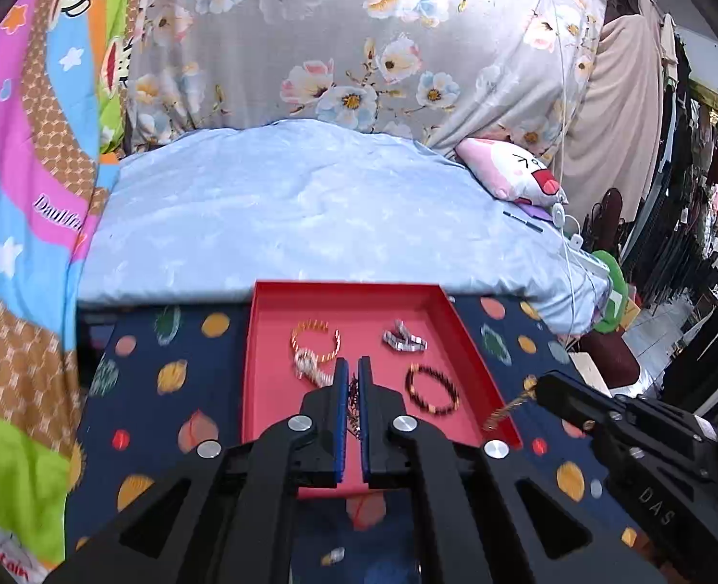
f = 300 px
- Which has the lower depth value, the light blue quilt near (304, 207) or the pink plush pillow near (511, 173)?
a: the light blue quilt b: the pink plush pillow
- a
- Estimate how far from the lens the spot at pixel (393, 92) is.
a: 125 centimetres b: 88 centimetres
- b
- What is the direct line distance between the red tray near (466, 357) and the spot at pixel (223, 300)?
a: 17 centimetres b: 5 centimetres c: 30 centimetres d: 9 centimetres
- c
